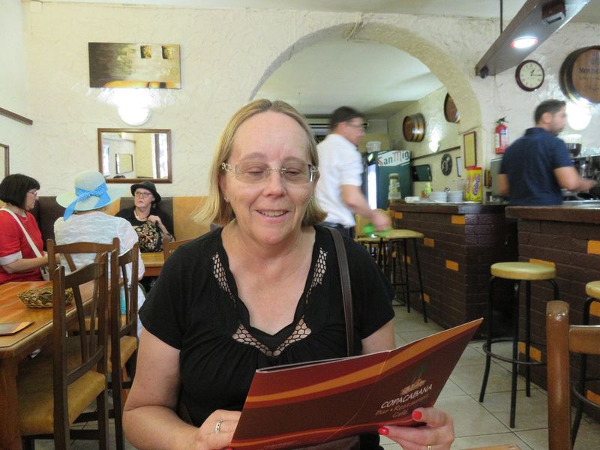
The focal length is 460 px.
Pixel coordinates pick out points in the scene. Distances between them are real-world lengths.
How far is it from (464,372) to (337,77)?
605 cm

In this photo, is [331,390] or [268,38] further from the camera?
[268,38]

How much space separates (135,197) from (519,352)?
3.72 m

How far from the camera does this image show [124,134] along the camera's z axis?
5.09 m

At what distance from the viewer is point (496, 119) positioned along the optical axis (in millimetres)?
5457

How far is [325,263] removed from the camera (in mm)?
1203

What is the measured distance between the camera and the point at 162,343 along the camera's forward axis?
1.08 metres

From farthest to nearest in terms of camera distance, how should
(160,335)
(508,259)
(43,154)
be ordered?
(43,154) → (508,259) → (160,335)

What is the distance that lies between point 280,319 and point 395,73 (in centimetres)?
756

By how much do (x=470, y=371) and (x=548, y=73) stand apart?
13.3 feet

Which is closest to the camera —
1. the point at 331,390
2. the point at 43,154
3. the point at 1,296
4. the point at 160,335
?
the point at 331,390

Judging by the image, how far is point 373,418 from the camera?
831 mm

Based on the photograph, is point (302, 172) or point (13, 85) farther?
point (13, 85)

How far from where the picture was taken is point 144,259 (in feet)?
12.0

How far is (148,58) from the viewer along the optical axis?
196 inches

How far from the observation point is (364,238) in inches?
232

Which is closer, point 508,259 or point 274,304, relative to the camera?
point 274,304

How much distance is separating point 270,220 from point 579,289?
2.40 metres

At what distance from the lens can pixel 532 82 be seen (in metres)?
5.53

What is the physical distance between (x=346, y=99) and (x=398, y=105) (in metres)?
1.41

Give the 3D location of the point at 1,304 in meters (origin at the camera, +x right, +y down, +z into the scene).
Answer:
(-1.46, 0.39, 2.25)

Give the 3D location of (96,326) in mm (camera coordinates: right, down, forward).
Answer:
(-1219, 608, 2742)

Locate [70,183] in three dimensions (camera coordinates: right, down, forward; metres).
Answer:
(-2.53, -0.46, 5.04)
